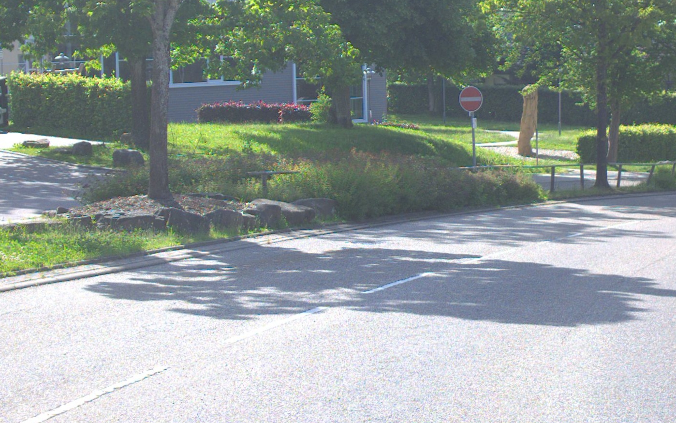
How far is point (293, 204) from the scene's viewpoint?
27.6 metres

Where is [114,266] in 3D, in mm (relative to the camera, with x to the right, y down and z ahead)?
(-2690, 661, 20013)

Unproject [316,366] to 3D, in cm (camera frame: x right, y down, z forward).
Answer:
(-15, 111, 1197)

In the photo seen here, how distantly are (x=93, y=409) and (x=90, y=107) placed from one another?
44950mm

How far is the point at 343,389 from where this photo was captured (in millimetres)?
10820

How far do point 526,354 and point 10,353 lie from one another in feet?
13.0

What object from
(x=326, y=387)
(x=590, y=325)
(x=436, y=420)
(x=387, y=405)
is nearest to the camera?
(x=436, y=420)

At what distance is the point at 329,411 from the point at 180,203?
16.4 metres

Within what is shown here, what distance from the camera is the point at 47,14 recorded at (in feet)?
143

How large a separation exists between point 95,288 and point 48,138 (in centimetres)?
2972

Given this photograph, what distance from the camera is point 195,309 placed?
15.9 metres

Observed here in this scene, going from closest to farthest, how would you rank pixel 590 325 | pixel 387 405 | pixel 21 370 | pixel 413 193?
pixel 387 405
pixel 21 370
pixel 590 325
pixel 413 193

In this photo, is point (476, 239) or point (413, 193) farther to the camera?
point (413, 193)

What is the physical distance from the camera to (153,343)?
1322 centimetres

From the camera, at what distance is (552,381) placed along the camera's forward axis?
441 inches

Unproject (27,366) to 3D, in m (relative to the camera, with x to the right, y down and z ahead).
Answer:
(-2.21, 1.09, 11.85)

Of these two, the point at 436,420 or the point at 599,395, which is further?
the point at 599,395

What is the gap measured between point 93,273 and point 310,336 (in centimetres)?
592

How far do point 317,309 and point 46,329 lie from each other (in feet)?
9.93

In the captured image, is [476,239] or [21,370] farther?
[476,239]

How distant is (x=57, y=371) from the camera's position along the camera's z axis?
11561mm

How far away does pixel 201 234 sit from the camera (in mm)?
24775

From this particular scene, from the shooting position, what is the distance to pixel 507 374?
11.5 metres
